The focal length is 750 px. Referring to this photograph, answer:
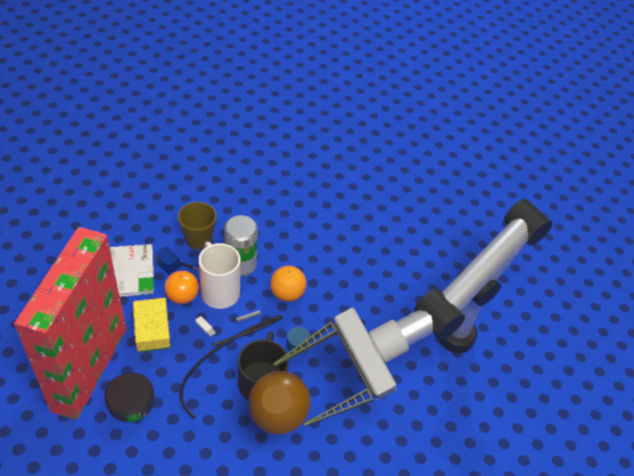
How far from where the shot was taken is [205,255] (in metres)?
1.471

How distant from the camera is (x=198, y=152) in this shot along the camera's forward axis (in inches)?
70.29

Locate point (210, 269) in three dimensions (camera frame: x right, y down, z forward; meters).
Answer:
(-0.215, 0.063, 1.516)

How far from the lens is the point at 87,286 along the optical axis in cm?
121.6

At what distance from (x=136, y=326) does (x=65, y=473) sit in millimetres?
287

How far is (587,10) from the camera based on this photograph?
7.630ft

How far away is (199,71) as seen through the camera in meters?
1.978

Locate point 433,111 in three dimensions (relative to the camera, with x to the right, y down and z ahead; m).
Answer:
(0.301, -0.329, 1.954)

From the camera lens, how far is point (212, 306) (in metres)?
1.505

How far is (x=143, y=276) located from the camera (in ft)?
5.012

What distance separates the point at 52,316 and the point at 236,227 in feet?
1.467

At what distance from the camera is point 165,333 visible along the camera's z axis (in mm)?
1413

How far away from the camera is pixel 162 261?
1532mm

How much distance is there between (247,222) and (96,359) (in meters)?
0.386

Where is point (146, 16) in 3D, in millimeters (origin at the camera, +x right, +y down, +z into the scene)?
(-474, -615, 2112)

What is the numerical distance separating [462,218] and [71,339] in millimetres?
911

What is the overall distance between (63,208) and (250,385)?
2.037 ft
